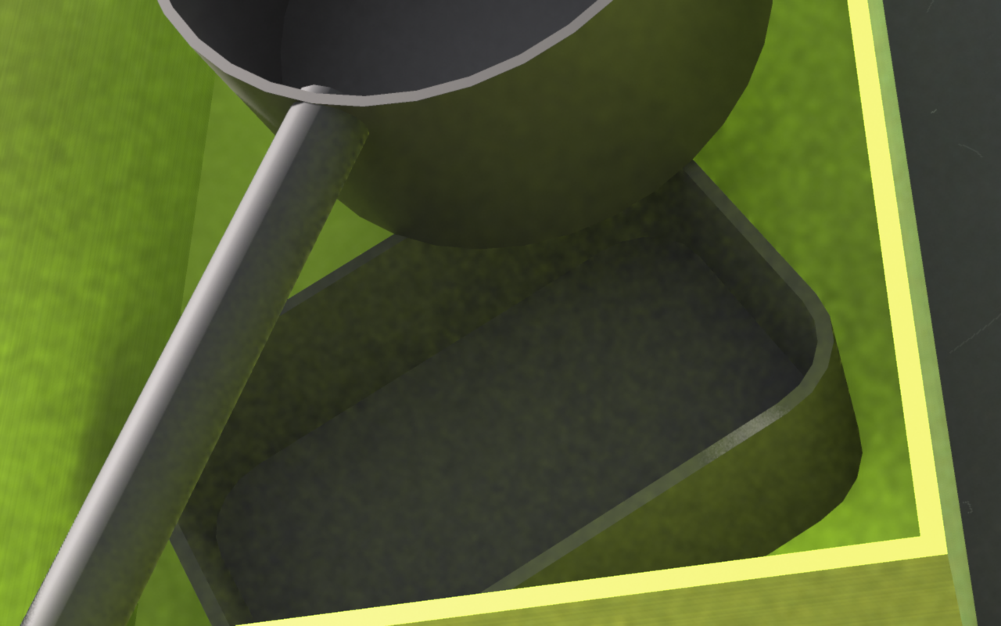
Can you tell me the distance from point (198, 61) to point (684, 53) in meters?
0.265

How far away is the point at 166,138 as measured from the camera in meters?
0.690

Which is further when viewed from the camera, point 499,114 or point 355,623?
point 499,114

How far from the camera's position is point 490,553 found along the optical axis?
577 millimetres

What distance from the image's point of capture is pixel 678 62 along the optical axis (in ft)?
1.734

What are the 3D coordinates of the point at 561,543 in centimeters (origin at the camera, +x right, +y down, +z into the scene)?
(1.6, 6.1, 50.7)

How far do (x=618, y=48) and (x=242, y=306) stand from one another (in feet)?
0.394

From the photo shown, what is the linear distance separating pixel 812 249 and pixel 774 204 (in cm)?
2.4

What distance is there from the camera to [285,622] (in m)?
0.384

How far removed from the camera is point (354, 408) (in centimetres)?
62.5

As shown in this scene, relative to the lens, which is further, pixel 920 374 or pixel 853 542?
pixel 853 542

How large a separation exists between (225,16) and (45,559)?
0.172m

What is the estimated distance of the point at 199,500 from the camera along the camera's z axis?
1.977ft

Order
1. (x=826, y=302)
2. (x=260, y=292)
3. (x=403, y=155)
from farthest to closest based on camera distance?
(x=826, y=302)
(x=403, y=155)
(x=260, y=292)

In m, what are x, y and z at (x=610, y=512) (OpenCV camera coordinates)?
(0.029, 0.053, 0.509)

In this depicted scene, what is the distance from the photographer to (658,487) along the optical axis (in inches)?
20.05

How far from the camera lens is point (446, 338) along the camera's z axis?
2.057 feet

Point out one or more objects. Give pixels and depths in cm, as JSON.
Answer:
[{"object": "bin", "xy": [525, 419], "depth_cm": 60.3}]
